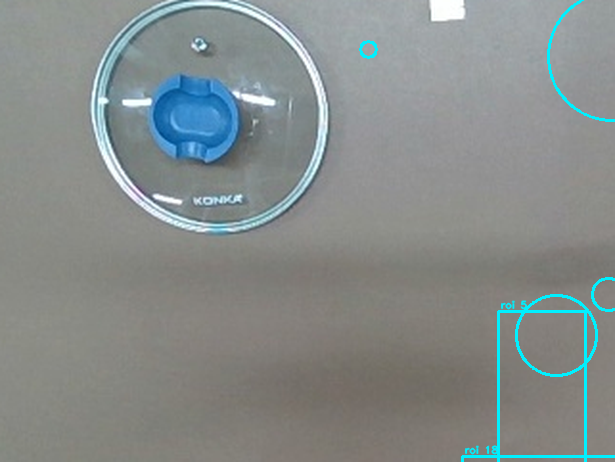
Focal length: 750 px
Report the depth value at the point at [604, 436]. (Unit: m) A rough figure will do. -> About 0.58 metres
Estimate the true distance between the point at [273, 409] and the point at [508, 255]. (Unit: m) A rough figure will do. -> About 0.23 metres
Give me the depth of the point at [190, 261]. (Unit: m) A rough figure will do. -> About 0.60 metres
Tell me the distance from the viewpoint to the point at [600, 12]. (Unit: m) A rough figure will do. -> About 0.53 metres
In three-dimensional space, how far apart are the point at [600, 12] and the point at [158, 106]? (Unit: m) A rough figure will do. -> About 0.32 metres
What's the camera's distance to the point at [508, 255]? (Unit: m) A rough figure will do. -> About 0.57 metres
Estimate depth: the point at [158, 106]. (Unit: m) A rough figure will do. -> About 0.54 metres
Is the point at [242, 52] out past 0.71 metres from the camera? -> No
